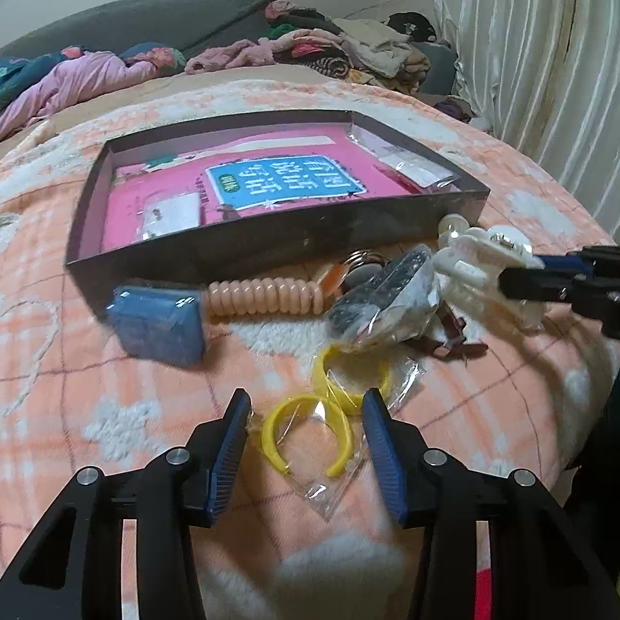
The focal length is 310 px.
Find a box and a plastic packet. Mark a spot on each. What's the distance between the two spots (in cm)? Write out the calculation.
Box: at (368, 186), depth ≈ 25.7 cm
Plastic packet: at (394, 307), depth ≈ 13.1 cm
Gap in the image plane ≈ 11.7 cm
Depth gap = 25.7 - 13.1 = 12.6 cm
Distance = sqrt(gap in the image plane^2 + depth gap^2) = sqrt(11.7^2 + 12.6^2) = 17.2 cm
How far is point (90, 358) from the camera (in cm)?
13.2
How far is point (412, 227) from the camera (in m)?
0.205
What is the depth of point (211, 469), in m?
0.074
